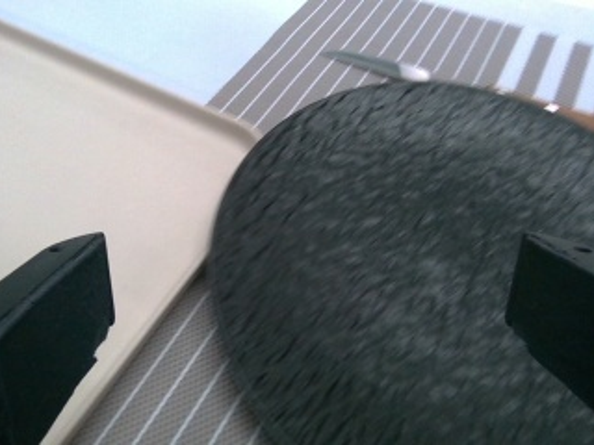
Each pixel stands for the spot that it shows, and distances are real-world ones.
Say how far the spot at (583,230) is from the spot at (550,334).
~13.5 cm
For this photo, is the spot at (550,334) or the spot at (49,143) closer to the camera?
the spot at (550,334)
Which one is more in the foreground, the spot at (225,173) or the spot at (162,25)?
the spot at (225,173)
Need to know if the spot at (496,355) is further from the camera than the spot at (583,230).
no
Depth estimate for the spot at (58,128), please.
~23.9 cm
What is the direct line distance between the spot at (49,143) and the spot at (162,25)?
~13.0 cm
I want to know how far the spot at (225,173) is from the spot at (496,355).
~15.4 cm
